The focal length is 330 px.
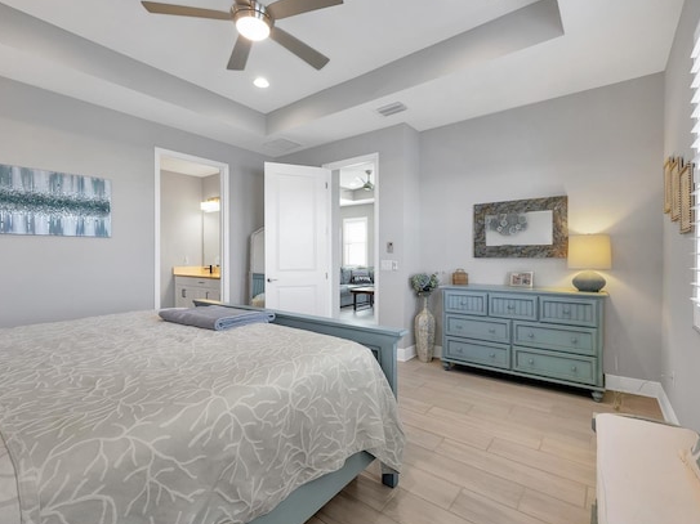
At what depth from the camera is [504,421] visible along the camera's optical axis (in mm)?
2296

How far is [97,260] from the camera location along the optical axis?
10.3 feet

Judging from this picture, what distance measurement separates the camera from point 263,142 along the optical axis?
13.7 ft

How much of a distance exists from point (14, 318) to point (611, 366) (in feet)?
16.4

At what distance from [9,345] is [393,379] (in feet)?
6.14

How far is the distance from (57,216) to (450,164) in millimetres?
3815

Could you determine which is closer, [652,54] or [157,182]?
[652,54]

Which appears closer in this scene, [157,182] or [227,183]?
[157,182]

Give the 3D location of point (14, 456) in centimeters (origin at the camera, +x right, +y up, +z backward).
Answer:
(-71, -41, -73)

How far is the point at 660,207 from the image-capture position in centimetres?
256

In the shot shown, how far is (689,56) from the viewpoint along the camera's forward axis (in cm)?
172

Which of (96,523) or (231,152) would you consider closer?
(96,523)

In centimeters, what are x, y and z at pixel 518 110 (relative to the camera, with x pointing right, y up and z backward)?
(171, 153, -321)

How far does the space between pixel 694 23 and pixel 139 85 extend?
153 inches

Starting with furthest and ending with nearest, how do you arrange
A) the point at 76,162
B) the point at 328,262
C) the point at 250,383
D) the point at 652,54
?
the point at 328,262 → the point at 76,162 → the point at 652,54 → the point at 250,383

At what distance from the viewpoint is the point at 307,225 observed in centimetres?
411

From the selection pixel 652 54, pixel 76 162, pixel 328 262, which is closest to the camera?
pixel 652 54

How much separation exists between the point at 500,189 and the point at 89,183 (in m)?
3.96

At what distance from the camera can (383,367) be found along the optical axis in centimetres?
173

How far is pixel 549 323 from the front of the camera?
9.02 feet

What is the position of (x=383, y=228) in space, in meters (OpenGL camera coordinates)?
(0.40, 0.39, -3.81)

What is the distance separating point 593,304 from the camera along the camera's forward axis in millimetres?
2563

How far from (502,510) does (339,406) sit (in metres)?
0.97
